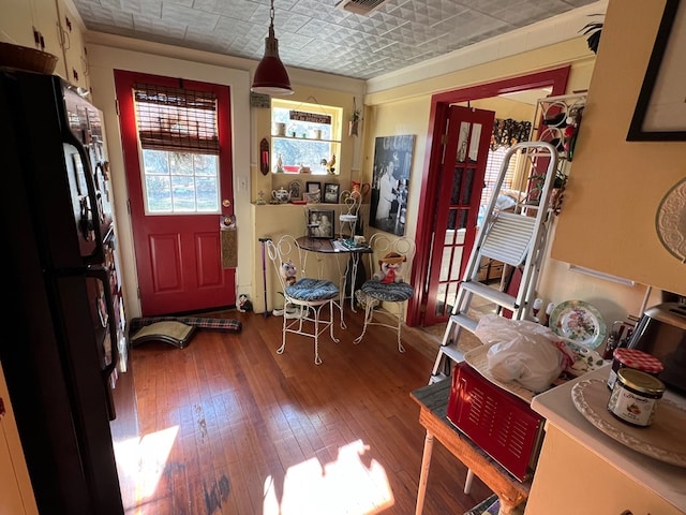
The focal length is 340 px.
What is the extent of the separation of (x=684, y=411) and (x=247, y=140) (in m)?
3.20

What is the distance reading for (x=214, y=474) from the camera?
5.52 ft

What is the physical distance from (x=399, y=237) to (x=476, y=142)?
1.11 meters

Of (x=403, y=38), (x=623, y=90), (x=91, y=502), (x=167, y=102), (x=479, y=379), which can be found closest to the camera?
(x=623, y=90)

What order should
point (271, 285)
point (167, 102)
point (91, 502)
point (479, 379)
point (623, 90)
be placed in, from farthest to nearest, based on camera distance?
1. point (271, 285)
2. point (167, 102)
3. point (91, 502)
4. point (479, 379)
5. point (623, 90)

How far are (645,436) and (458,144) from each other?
2.65 m

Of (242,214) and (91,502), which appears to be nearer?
(91,502)

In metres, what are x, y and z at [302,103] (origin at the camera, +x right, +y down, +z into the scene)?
(-0.39, -1.50, 3.27)

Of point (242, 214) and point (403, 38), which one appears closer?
point (403, 38)

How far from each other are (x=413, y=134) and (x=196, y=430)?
2.83 metres

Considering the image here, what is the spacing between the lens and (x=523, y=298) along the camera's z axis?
1646 mm

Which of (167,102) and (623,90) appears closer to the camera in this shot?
(623,90)

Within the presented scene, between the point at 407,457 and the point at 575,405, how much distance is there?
4.24 ft

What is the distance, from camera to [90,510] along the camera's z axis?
4.09 ft

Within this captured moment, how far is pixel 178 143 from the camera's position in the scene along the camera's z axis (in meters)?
2.88

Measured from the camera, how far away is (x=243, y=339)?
296cm

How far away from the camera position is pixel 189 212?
3.08 m

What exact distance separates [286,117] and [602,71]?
2962mm

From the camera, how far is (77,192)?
1.07 m

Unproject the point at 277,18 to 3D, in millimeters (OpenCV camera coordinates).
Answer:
(-405, -1466, 2064)

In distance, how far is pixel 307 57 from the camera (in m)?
2.78

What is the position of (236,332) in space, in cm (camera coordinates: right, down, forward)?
(-97, 68, 306)

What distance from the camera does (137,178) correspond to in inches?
112
